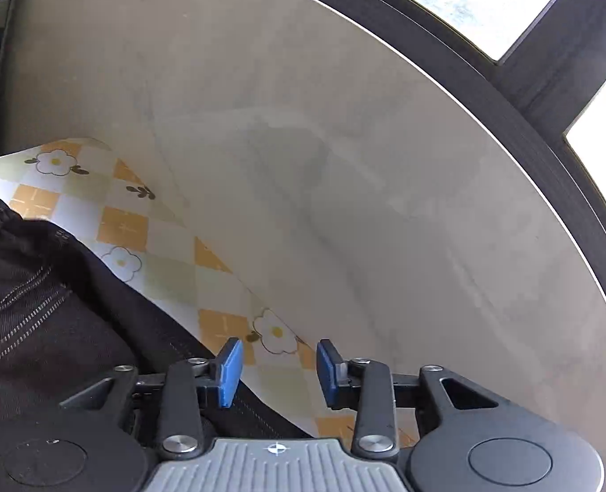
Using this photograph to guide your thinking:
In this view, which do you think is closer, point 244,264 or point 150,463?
point 150,463

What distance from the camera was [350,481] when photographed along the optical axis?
4.8 centimetres

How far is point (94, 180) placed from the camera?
0.362 meters

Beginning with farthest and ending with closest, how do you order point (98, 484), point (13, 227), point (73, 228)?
1. point (73, 228)
2. point (13, 227)
3. point (98, 484)

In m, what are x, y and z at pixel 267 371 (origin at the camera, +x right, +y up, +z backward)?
(-0.037, -0.134, -0.335)

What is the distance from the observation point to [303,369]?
36.4 cm

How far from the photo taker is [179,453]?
53 millimetres

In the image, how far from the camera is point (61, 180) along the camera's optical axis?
12.96 inches

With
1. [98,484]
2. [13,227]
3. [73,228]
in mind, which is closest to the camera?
[98,484]

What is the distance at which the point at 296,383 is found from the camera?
13.53 inches

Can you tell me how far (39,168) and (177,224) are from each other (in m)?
0.209

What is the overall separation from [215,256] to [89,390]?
0.337m

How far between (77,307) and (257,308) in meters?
0.214

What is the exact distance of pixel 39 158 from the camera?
328 mm

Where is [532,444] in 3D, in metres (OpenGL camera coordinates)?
(0.050, -0.041, -0.048)

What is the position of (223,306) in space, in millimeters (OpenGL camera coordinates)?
(-89, -68, -361)

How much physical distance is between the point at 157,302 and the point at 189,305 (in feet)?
0.114

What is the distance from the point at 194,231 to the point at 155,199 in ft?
0.236

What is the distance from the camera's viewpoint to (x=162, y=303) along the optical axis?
31.7 centimetres

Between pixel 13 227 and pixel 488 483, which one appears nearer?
pixel 488 483

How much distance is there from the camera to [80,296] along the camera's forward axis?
224 millimetres

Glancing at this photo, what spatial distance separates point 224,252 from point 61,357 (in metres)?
0.241
